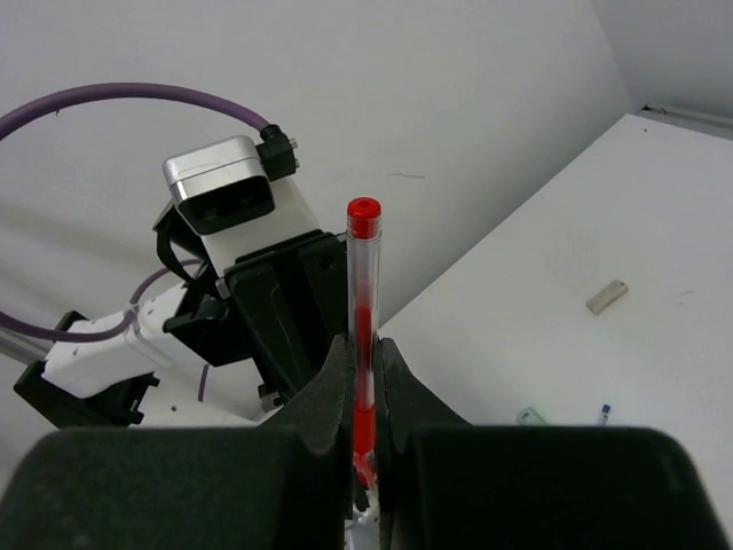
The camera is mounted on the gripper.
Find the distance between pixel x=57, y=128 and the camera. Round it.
66 cm
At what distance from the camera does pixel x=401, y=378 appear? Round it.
10 cm
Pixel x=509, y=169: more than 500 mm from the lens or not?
Yes
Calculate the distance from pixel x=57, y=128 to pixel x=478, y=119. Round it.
69 cm
